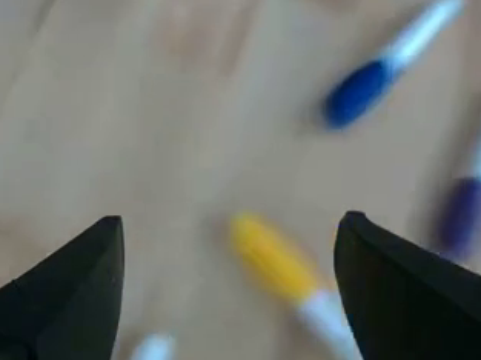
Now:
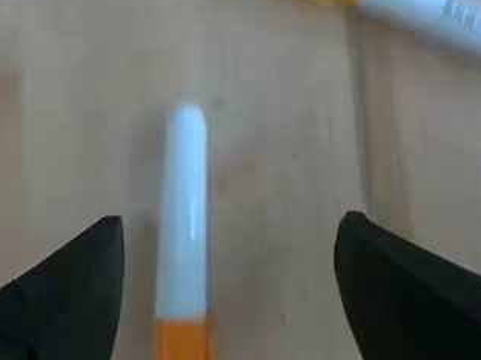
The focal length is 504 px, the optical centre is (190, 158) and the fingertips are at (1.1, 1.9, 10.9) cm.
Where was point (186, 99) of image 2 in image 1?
[161, 327]
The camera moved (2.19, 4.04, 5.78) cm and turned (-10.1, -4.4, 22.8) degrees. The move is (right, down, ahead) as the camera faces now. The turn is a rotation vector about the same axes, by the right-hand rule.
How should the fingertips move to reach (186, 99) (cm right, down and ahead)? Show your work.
Match in image 1: (161, 327)
Lens distortion: small
With the camera's turn undone = (161, 327) rotated by (10.1, 4.4, -22.8) degrees = (247, 226)
Parallax in y = 226 - 99 = 127 px
Pixels from centre = 226 - 158 = 68 px
Depth = (focal length · move down - pixels from centre · move ahead) / parallax = (504 · 4.04 - 68 · 5.78) / 127 = (2036.16 - 393.04) / 127 = 1643.12 / 127 = 12.9 cm
Right of the camera = (x - centre x) · depth / focal length = (186 - 190) · 12.9 / 504 = -0.1 cm
Down from the camera = (y - centre y) · depth / focal length = (99 - 158) · 12.9 / 504 = -1.5 cm
From the fingertips = (right, down, depth) - fingertips = (-0.1, -1.5, 12.9) - (1.1, 1.9, 10.9) = (-1.2, -3.4, 2.0) cm
If I closed now, would that point be between the fingertips? no
